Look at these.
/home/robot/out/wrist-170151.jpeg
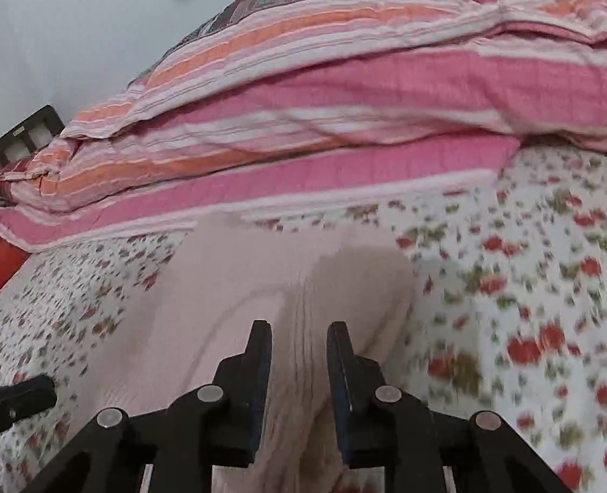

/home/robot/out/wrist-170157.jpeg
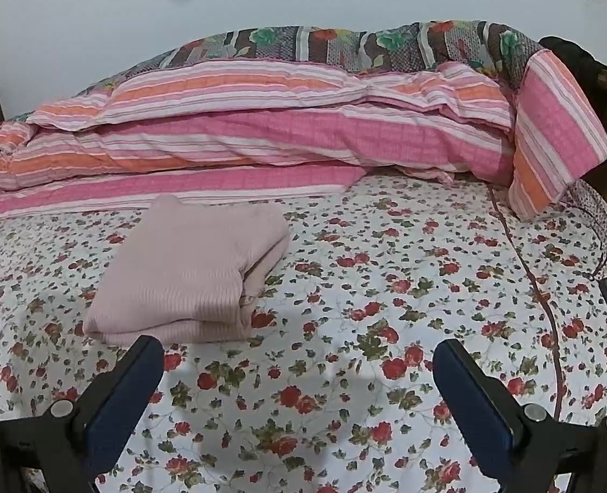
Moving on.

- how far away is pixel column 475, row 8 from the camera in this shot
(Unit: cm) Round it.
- Around 54 cm.
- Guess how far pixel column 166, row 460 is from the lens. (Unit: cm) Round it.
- Around 23 cm.
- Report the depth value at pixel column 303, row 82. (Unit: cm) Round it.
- Around 56 cm.
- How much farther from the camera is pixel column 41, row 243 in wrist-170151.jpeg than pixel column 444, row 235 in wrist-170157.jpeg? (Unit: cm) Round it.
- 19 cm.
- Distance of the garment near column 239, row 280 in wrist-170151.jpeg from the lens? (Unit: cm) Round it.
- Around 26 cm.
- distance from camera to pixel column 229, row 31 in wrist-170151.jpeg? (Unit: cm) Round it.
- Around 40 cm.
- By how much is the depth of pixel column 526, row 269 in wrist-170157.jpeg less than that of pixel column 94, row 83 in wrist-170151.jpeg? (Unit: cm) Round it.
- 42 cm.
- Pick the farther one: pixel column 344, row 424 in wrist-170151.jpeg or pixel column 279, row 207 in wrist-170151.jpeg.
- Pixel column 279, row 207 in wrist-170151.jpeg.
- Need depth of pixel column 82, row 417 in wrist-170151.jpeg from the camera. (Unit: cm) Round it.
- Around 22 cm.
